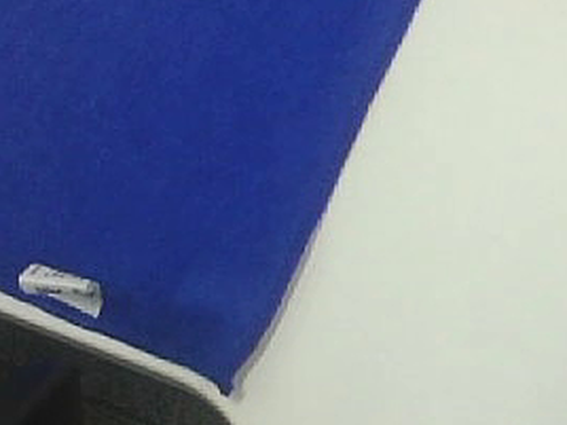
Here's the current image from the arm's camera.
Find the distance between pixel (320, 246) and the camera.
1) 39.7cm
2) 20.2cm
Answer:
1) 39.7cm
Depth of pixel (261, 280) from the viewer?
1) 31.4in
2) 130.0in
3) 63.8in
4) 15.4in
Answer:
4) 15.4in
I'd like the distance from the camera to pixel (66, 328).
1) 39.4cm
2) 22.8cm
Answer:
1) 39.4cm
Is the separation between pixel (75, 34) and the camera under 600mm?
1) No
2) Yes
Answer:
2) Yes
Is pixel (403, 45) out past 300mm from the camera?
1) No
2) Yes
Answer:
2) Yes
